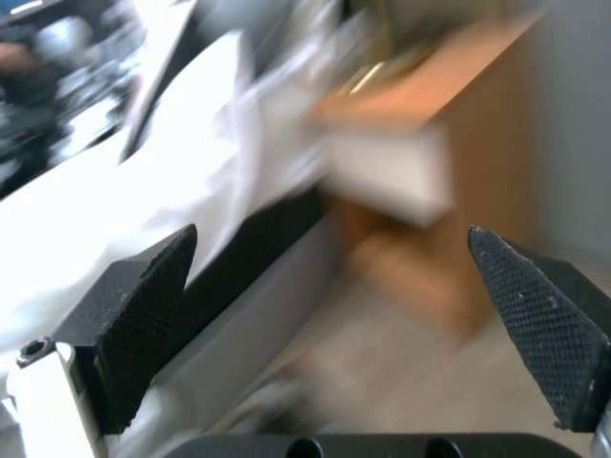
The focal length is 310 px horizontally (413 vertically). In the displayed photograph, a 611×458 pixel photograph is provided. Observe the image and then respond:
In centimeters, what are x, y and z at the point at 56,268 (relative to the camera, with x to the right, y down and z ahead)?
(-44.7, 5.5, 55.0)

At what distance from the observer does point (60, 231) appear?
55.5 centimetres

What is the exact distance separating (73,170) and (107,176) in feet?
0.171

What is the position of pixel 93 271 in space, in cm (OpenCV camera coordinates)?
(-40.1, 6.2, 58.1)

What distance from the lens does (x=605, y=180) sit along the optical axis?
1.778ft

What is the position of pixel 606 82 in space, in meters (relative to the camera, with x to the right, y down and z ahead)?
(0.489, -0.176, 0.492)

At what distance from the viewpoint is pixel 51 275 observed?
546 millimetres

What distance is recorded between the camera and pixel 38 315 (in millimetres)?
540

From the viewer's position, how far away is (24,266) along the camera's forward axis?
0.531 metres

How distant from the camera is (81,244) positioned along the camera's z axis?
22.34 inches

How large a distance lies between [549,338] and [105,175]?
67.1cm

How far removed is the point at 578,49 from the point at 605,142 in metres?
0.131

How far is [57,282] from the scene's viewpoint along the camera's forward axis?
21.67 inches

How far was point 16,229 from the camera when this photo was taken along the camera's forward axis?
0.538 m

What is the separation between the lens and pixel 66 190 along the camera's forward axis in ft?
1.817
